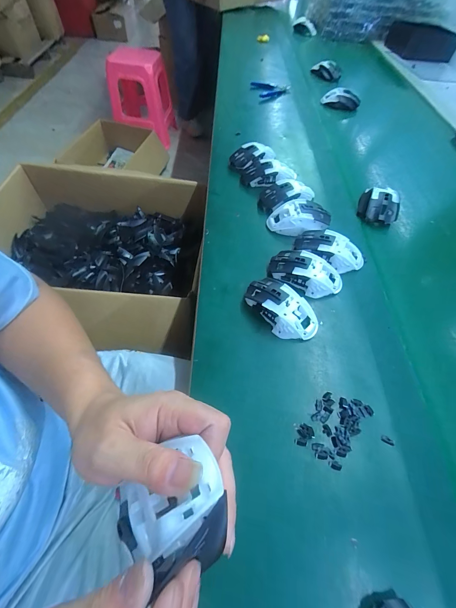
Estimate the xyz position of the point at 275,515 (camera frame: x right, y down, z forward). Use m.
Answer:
(0.050, 0.219, 0.284)

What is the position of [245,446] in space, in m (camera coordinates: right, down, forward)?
(0.021, 0.164, 0.316)

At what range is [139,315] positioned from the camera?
55.6cm

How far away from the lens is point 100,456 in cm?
17.1

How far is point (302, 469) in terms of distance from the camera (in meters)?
0.303

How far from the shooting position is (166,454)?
0.541 ft

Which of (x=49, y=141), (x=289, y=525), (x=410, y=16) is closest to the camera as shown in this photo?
(x=289, y=525)

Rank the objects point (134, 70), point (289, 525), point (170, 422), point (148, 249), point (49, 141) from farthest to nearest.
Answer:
1. point (49, 141)
2. point (134, 70)
3. point (148, 249)
4. point (289, 525)
5. point (170, 422)

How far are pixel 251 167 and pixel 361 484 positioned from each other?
569 millimetres

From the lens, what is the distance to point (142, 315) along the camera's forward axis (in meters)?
0.555

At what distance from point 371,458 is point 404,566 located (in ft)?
0.294

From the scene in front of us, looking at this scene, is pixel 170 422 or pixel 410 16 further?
pixel 410 16

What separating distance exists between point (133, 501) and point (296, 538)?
0.632 feet

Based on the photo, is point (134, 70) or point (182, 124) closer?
point (134, 70)

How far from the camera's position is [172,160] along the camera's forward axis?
2003 millimetres

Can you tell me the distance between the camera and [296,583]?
0.256 meters

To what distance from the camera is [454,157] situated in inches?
29.25

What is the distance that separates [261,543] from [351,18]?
176.6 cm

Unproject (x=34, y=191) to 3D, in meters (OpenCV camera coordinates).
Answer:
(-0.536, -0.314, 0.763)

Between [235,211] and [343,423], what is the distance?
41.2 cm

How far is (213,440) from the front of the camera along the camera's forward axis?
0.180m

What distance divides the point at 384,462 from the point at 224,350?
0.227 meters

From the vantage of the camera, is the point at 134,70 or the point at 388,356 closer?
the point at 388,356
